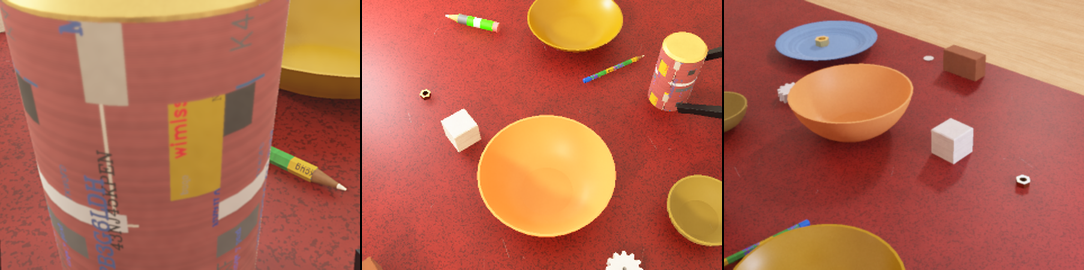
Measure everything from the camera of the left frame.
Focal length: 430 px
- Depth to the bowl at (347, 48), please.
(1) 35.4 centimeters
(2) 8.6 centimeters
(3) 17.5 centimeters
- (1)
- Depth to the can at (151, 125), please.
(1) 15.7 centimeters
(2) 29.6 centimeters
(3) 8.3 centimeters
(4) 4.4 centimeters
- (3)
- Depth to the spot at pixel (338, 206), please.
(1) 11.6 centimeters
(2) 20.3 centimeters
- (2)
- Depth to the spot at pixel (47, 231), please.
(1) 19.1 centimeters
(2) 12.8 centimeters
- (1)
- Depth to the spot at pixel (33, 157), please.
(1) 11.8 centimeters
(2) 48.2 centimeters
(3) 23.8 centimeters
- (3)
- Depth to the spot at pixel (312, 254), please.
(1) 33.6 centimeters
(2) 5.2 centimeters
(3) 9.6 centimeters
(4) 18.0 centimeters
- (4)
